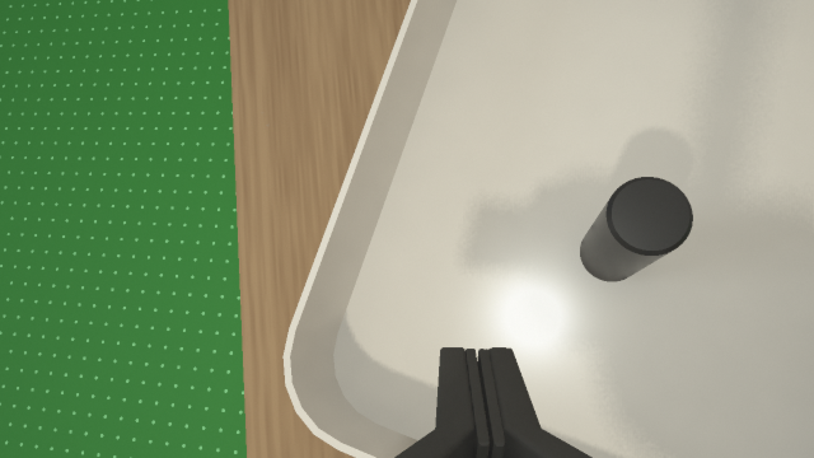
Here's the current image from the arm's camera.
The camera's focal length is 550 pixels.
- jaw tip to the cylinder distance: 7.9cm.
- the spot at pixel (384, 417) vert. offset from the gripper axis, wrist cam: Down 10.4cm.
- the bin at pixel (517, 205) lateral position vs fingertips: Right 3.5cm.
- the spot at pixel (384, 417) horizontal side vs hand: Left.
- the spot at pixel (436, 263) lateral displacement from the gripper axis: Left 0.1cm.
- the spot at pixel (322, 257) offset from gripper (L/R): Left 4.6cm.
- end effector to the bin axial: 12.9cm.
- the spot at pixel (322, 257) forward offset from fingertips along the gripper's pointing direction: 8.2cm.
